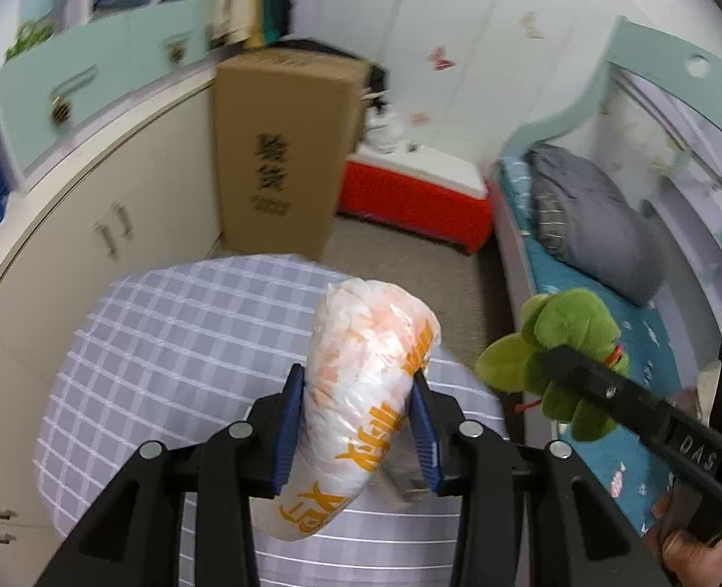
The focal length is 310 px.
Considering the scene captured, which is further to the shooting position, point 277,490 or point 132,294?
point 132,294

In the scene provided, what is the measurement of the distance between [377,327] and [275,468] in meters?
0.06

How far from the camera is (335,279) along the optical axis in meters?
0.44

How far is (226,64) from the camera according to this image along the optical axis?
65.3 centimetres

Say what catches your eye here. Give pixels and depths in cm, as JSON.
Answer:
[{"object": "crumpled plastic bag", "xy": [368, 395], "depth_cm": 9.4}]

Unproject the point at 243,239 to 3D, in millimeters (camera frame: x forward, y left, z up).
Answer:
(1230, 500, 229)

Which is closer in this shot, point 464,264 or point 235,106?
point 235,106

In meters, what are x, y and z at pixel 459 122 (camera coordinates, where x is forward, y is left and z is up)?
(1.364, -0.517, 0.885)

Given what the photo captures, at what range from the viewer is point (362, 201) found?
142.4 centimetres

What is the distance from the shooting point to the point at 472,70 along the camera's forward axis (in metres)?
1.12

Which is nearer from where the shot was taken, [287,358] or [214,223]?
[287,358]

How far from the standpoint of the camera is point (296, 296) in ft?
1.34

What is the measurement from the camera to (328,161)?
3.012ft

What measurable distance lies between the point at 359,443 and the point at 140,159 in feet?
2.65

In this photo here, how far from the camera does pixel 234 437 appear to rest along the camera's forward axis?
72mm

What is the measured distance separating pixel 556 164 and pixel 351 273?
115.3 cm

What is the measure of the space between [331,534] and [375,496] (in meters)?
0.07

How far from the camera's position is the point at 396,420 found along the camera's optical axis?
0.328 feet
